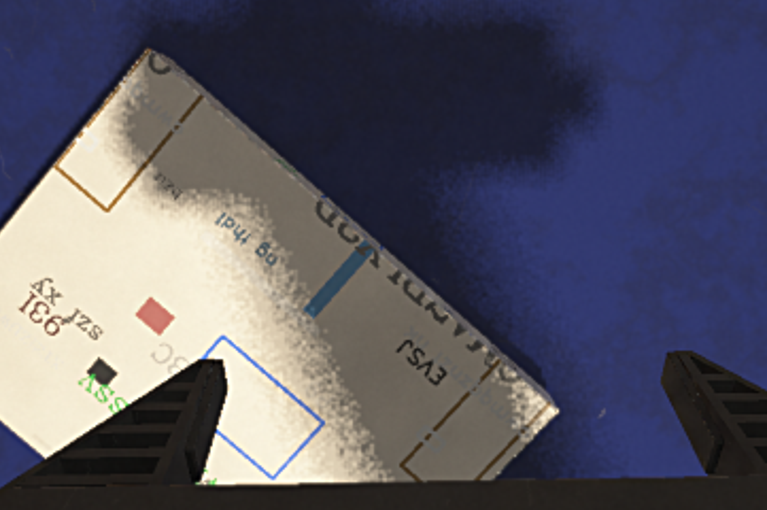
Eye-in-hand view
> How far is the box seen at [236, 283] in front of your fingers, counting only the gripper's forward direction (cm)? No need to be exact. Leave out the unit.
10
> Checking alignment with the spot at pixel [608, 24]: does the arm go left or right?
right
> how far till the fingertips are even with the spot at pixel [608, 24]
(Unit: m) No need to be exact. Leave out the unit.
0.16
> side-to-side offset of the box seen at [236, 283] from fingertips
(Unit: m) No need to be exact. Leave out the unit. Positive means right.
-0.07
